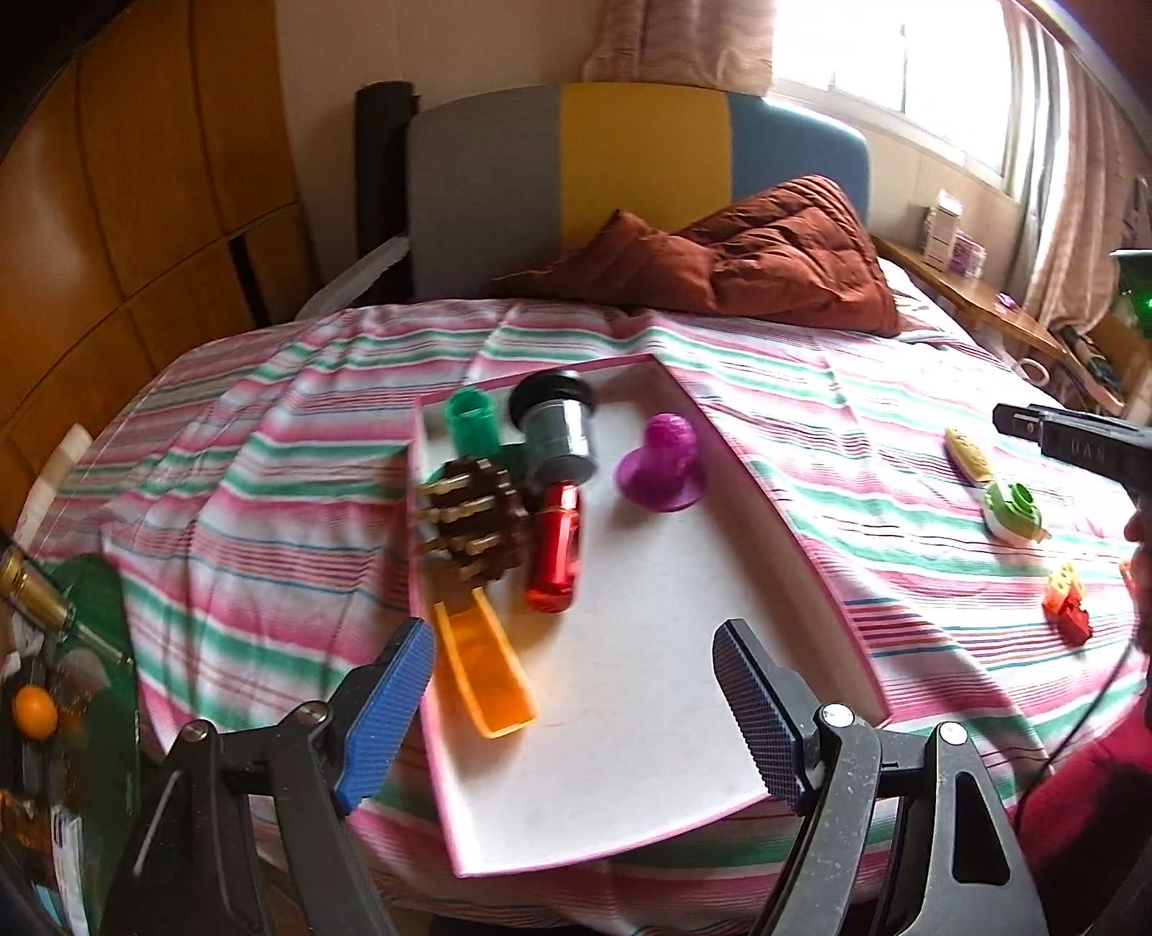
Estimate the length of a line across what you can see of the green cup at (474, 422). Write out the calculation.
Actual size ~ 2.9 cm
Endpoints: (447, 426), (497, 420)
Size in the image = sqrt((497 - 447)**2 + (426 - 420)**2) = 50 px
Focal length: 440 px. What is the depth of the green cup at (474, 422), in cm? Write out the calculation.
Distance from the camera = focal length * actual size / size in the image = 440 * 2.9 / 50 = 25.5 cm
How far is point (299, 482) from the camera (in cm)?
30.3
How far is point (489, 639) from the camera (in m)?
0.189
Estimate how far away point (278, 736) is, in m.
0.061
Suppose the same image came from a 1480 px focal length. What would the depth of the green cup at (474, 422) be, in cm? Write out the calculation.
Distance from the camera = focal length * actual size / size in the image = 1480 * 2.9 / 50 = 85.8 cm
